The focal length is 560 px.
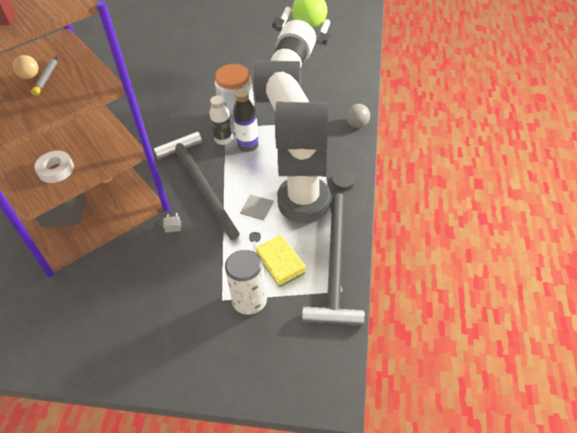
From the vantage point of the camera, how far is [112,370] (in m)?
0.97

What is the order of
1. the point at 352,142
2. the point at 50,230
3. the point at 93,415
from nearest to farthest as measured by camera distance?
the point at 50,230 < the point at 352,142 < the point at 93,415

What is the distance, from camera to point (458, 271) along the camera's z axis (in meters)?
2.04

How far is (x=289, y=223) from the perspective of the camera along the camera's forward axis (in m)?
1.16

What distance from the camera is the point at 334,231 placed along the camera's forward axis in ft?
3.66

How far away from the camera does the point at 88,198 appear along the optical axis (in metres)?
1.21

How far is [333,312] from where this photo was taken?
3.274 ft

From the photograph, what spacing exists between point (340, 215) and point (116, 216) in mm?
473

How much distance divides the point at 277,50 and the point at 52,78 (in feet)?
1.52

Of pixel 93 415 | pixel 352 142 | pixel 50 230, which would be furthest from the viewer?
pixel 93 415

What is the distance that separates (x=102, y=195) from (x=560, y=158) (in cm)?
197.1

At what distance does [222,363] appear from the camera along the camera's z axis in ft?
3.19

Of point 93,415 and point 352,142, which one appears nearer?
point 352,142

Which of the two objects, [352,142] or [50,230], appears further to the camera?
[352,142]

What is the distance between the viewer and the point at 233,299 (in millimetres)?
1002

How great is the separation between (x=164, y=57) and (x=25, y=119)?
2.346ft

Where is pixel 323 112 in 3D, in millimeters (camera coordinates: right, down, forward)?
(61, -181, 969)

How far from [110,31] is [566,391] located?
1.68 metres

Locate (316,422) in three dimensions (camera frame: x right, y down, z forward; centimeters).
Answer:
(4.5, 33.4, 90.2)

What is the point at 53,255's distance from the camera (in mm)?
1117

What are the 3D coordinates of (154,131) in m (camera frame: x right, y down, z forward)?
(-0.329, -0.207, 1.360)

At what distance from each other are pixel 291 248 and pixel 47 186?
18.51 inches
